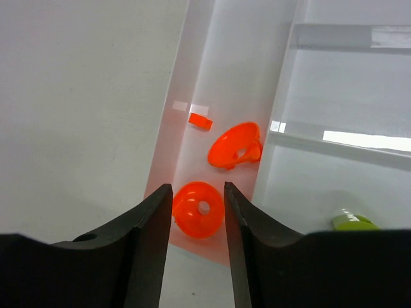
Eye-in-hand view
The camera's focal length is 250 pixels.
Query: How far should I advance the hand so its fingertips are level with the tiny orange brick at <200, 121>?
a) 8.6 cm b) 16.5 cm
Result: a) 8.6 cm
